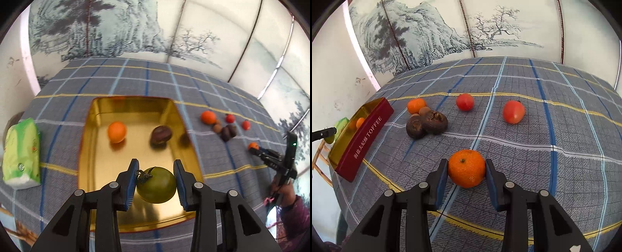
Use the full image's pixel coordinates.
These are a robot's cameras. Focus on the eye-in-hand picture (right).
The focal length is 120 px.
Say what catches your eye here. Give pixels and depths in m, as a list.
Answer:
- orange mandarin [466,168]: 0.103 m
- painted folding screen [467,29]: 0.462 m

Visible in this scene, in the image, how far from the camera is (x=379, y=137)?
0.736 ft

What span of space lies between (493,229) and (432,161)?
0.376ft

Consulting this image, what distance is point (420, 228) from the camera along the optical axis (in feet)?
0.134

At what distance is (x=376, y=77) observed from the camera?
0.824m

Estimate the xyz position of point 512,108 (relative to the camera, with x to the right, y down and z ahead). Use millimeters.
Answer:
(64, -33, 157)

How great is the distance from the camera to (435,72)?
0.432 metres

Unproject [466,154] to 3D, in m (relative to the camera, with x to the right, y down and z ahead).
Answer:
(0.000, 0.022, 0.112)

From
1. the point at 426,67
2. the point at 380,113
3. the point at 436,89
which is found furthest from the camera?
the point at 426,67

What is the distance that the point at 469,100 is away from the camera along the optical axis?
197mm

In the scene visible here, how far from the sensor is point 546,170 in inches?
4.32

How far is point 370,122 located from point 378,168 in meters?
0.122

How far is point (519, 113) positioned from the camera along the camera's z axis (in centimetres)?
15.5

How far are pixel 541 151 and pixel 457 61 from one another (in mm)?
520

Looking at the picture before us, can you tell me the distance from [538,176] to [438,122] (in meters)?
0.150

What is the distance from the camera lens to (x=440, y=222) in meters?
0.098

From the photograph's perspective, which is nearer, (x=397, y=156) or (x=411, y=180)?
(x=411, y=180)

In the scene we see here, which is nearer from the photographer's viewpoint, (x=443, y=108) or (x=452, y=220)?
(x=452, y=220)
